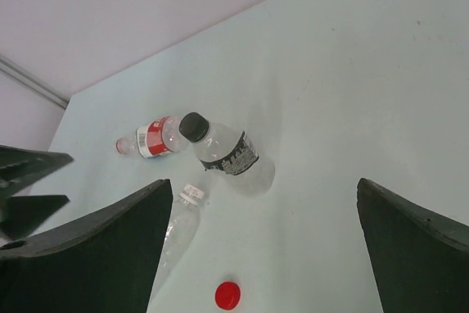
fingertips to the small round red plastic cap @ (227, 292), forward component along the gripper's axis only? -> 3.2 cm
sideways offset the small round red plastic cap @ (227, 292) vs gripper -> left by 4.5 cm
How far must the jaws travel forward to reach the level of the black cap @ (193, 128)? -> 15.4 cm
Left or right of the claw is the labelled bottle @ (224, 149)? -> left
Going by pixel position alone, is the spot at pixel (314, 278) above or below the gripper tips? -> below
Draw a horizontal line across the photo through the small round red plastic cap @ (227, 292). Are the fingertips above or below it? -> above
